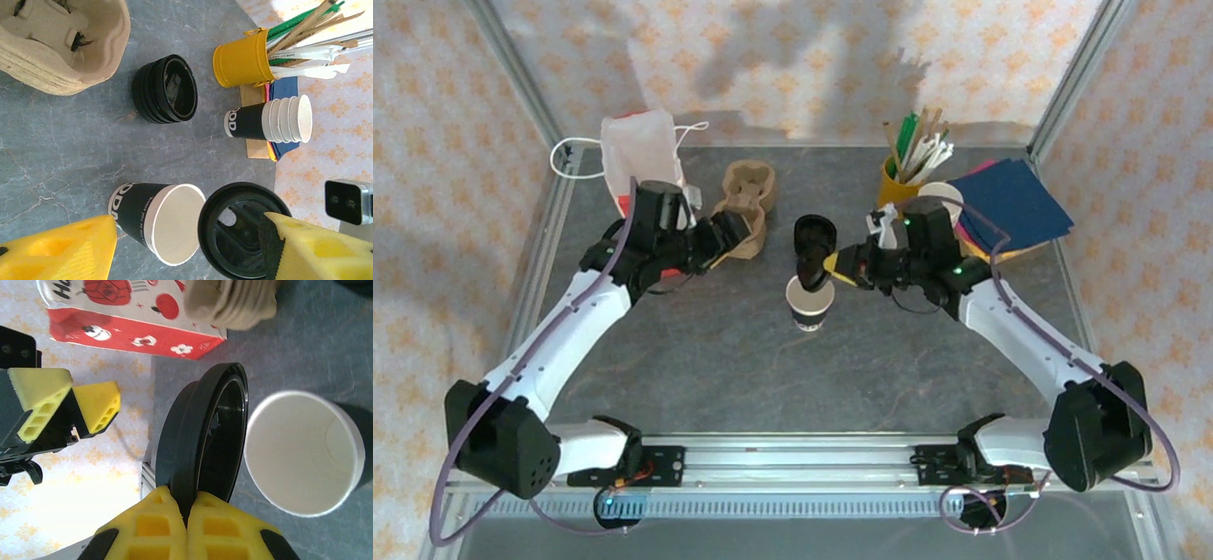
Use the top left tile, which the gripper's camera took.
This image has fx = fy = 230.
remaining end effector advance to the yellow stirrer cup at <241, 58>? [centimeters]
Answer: The yellow stirrer cup at <241, 58> is 39.0 cm ahead.
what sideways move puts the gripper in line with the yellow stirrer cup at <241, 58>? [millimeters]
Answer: Roughly 104 mm right for the yellow stirrer cup at <241, 58>.
